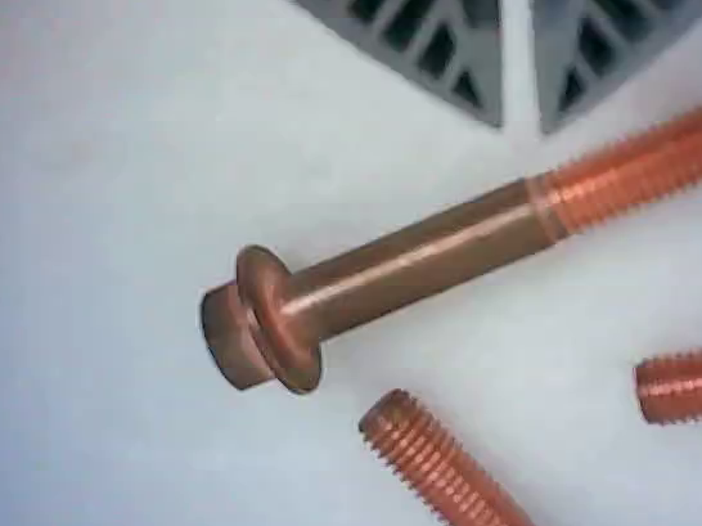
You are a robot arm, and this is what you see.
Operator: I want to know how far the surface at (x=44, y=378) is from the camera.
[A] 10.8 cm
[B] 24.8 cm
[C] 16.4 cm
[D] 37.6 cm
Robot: [C] 16.4 cm
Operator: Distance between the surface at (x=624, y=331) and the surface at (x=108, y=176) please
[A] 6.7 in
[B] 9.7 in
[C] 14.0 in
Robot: [A] 6.7 in
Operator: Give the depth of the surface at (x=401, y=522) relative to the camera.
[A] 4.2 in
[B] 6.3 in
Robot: [B] 6.3 in
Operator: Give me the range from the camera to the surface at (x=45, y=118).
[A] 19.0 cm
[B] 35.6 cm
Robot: [A] 19.0 cm
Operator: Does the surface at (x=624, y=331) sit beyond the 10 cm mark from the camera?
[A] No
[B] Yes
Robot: [B] Yes
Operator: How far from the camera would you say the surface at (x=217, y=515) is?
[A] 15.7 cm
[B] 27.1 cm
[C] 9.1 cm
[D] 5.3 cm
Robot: [A] 15.7 cm
